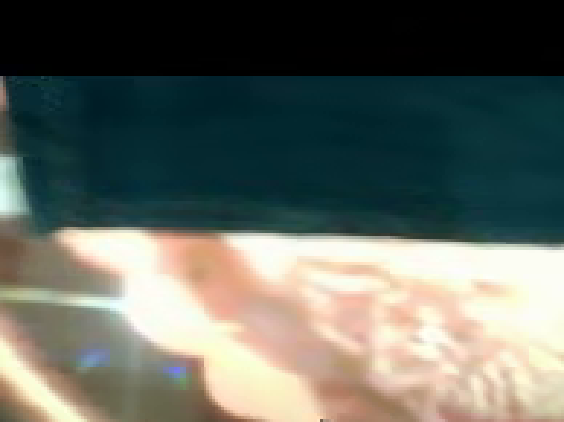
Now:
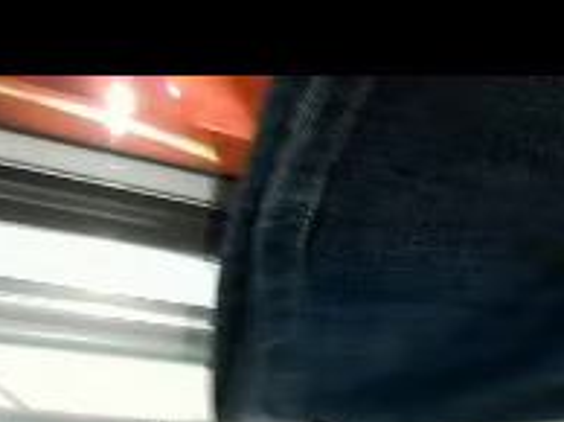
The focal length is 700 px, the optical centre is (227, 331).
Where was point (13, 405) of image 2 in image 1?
out of view
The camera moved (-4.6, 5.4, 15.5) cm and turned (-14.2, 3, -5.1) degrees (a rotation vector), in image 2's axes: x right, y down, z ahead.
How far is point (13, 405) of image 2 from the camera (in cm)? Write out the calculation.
Same point in image 1: out of view, so can't triangulate
Depth ≈ 31.8 cm
